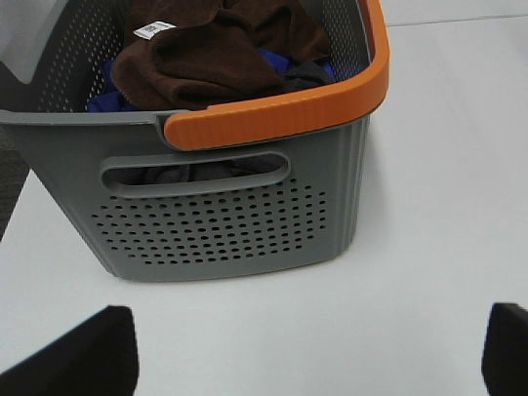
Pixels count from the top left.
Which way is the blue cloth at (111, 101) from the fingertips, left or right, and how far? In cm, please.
Probably 17.8 cm left.

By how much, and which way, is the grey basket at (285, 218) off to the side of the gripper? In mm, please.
Just about 16 mm left.

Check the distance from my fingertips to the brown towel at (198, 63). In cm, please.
It's 34.3 cm.

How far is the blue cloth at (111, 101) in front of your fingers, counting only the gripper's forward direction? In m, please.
Roughly 0.356 m ahead of the tips.

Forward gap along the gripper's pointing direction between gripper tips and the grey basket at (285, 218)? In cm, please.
24.0 cm ahead.

